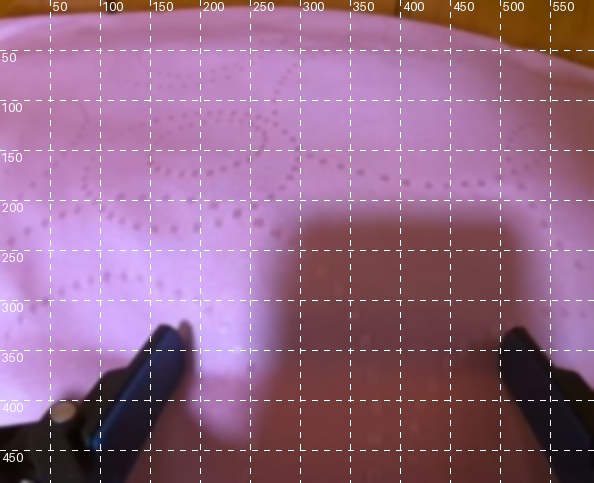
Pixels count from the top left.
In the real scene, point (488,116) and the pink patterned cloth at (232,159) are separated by one hundred fifty-nine millimetres, point to point.
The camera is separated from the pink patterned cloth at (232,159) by one hundred seventy-one millimetres.
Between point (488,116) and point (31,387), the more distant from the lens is point (488,116).
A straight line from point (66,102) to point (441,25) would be four hundred five millimetres long.
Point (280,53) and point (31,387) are two hundred fifty-five millimetres apart.
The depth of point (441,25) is three hundred eighty-four millimetres.
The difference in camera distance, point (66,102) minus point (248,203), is sixty-five millimetres.
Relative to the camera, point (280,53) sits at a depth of two hundred fifty-eight millimetres.
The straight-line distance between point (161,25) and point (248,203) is two hundred ninety-five millimetres.
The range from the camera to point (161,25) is three hundred twenty-nine millimetres.
